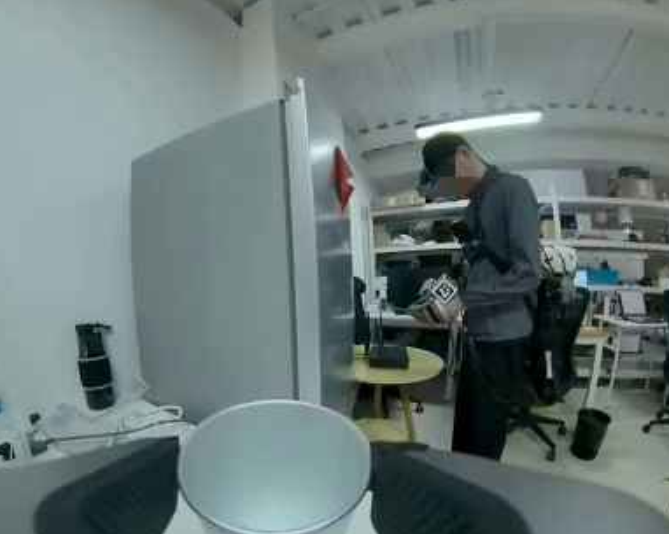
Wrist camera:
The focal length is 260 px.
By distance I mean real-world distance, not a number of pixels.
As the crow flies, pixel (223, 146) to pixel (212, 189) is 10.9 cm.
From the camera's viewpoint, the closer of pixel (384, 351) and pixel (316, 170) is pixel (316, 170).
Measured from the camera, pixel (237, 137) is 57.0 cm away.
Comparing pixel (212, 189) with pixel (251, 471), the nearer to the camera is pixel (251, 471).
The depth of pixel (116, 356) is 62.4 cm.
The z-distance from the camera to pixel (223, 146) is 57.7 cm.
